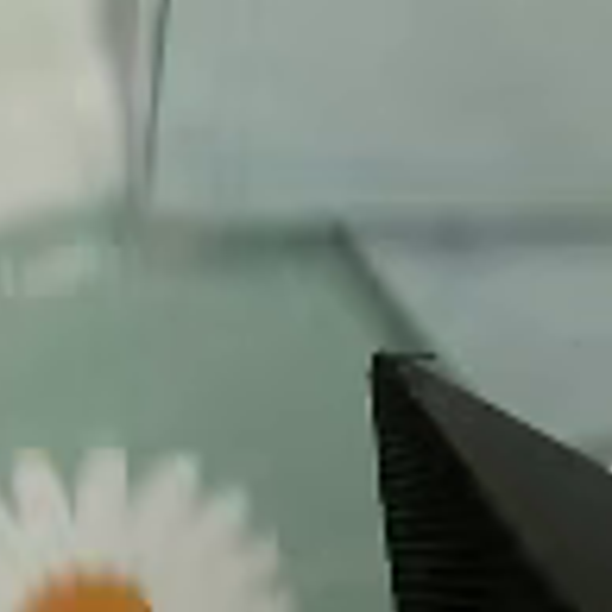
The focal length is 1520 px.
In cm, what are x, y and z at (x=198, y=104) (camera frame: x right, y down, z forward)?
(-2.8, -5.3, 39.4)

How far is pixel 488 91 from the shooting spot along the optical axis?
0.411 m

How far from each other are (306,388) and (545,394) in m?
0.070

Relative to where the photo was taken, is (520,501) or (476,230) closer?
(520,501)

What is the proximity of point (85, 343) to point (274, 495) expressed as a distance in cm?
7.2

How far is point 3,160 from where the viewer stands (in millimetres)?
386

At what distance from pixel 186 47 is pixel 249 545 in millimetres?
144

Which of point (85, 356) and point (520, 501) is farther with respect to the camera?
point (85, 356)

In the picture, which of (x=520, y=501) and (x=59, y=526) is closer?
(x=520, y=501)

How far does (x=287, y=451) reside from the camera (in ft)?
1.413

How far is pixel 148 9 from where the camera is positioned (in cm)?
38.4

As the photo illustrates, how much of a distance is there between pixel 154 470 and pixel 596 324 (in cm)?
13.1

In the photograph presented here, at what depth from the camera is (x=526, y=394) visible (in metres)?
0.443

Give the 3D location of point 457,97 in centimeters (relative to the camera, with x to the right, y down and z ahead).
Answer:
(4.0, -5.6, 41.0)

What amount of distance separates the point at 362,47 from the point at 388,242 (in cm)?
5.5

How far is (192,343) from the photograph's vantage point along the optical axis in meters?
0.413

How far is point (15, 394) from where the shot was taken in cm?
40.6

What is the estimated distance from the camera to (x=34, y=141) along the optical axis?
0.386 metres

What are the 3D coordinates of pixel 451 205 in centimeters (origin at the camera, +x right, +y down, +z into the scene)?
(3.9, -2.8, 41.9)

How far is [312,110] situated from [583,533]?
0.319 meters

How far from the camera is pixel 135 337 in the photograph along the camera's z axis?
0.409m
